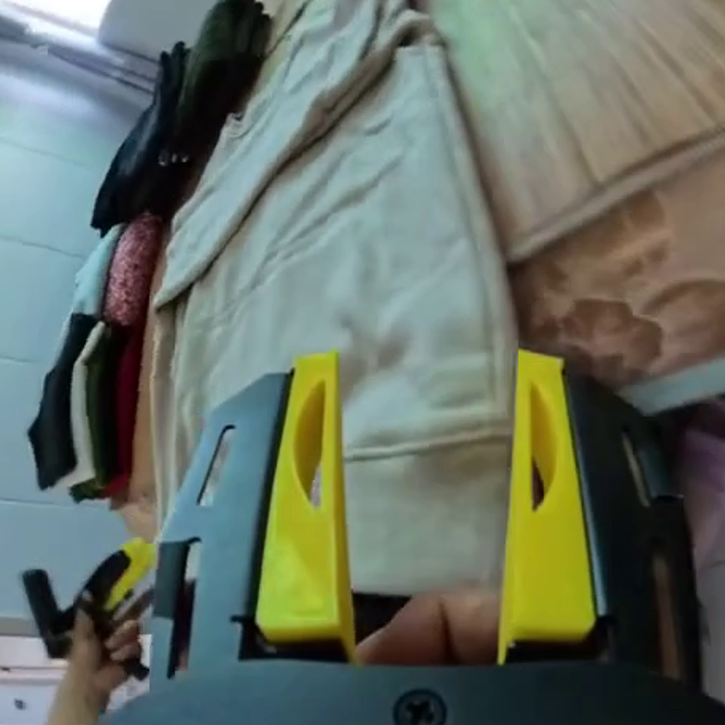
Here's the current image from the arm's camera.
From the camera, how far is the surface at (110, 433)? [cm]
About 99.7 centimeters.
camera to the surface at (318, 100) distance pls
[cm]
Its depth is about 41.3 centimeters.
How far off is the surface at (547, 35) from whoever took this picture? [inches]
The camera is 9.1 inches from the surface at (547, 35).
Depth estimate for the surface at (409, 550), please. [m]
Maybe 0.198 meters.
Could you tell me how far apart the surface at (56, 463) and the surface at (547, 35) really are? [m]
~1.238 meters
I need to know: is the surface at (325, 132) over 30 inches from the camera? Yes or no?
No
